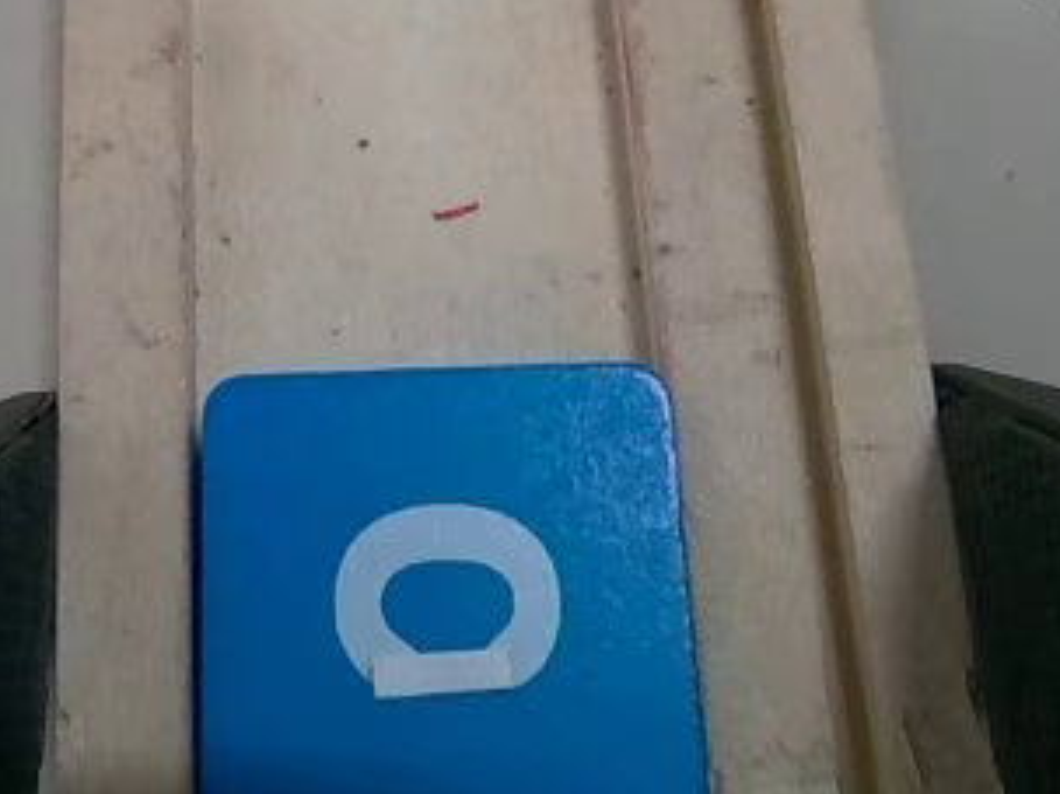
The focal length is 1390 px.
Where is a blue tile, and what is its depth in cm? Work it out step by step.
Pixel: (449, 673)
Edges: (201, 625), (691, 608)
Size in pixels = √((691 − 201)² + (625 − 608)²) = 490 px
True size ≈ 3.2 cm
Depth = focal length × true size / size in pixels = 1390 × 3.2 / 490 = 9.1 cm
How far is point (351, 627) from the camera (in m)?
0.089
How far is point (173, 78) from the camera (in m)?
0.106
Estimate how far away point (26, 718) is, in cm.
8.9
